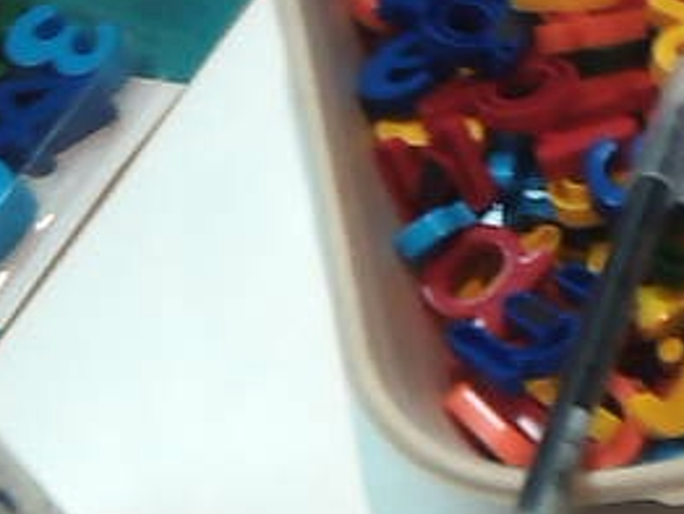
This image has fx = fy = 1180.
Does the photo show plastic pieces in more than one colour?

Yes, several colours.

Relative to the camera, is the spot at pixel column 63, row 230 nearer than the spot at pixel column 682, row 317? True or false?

False

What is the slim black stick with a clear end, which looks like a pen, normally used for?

A pen is normally used for writing or drawing.

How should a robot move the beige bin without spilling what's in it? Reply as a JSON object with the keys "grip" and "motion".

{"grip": "hold the rim firmly, ideally on two opposite sides", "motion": "keep it level and move slowly"}

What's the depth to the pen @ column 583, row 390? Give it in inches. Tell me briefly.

7.4 inches, roughly.

